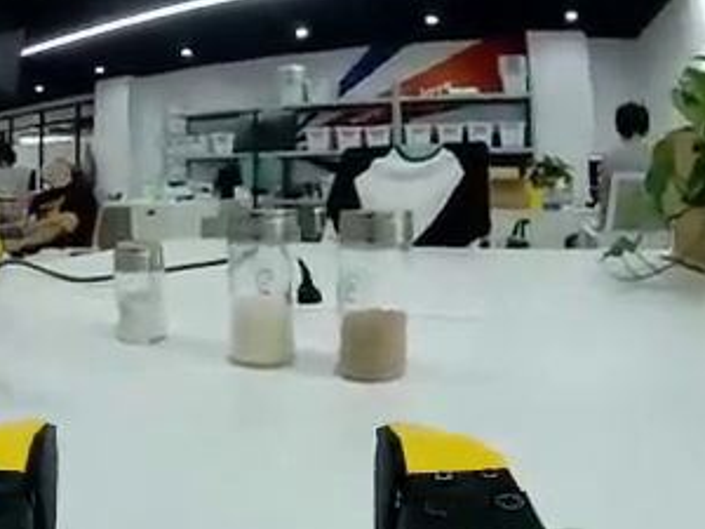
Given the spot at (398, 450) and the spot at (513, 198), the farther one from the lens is the spot at (513, 198).
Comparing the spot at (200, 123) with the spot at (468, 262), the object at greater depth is the spot at (200, 123).
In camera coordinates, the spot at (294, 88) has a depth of 5.19 m.
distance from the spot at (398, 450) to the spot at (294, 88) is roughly 5.49 m
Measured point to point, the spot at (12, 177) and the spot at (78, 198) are 0.60 m apart.
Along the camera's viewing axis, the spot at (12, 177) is 2.38 m out.
